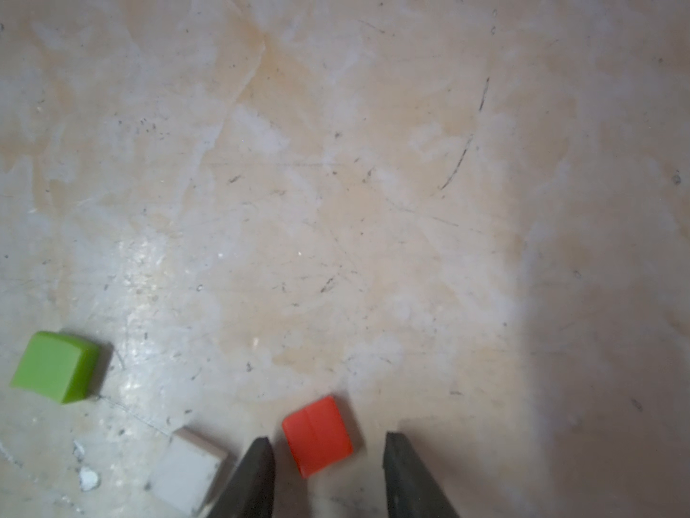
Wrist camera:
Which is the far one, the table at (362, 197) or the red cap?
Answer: table
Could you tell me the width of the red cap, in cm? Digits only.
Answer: 1.8
